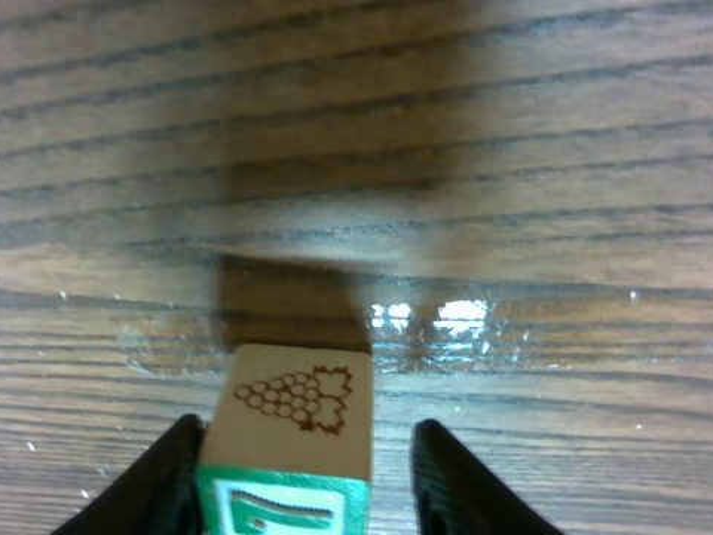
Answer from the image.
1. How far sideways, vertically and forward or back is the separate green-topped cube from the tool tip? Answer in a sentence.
The three-part move needed to put the fingertips on the separate green-topped cube is 0.2 inches to the left, 0.3 inches up and 0.3 inches back.
